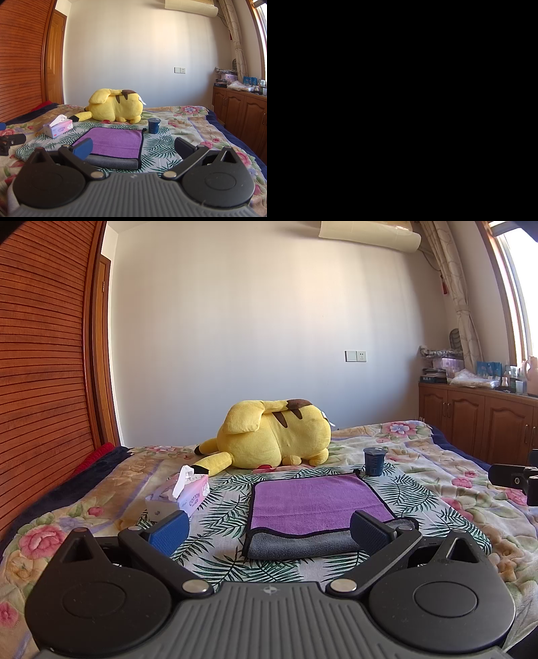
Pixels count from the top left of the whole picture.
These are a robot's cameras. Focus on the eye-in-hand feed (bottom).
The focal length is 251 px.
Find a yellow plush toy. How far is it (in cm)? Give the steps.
Position in the image: (269, 436)
Edge pixels: (216, 435), (331, 432)
Size in the image = sqrt((331 - 216)^2 + (435 - 432)^2) = 115 px
True size: about 37.6 cm
Distance = focal length * true size / size in the image = 251 * 37.6 / 115 = 82.1 cm
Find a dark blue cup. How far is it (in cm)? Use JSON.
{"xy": [373, 460], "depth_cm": 62.1}
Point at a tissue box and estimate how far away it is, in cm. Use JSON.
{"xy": [181, 497], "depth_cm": 46.8}
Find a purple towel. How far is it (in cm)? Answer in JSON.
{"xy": [312, 500], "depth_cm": 52.6}
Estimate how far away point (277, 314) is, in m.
1.59
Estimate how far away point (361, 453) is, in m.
0.88
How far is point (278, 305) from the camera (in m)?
1.57
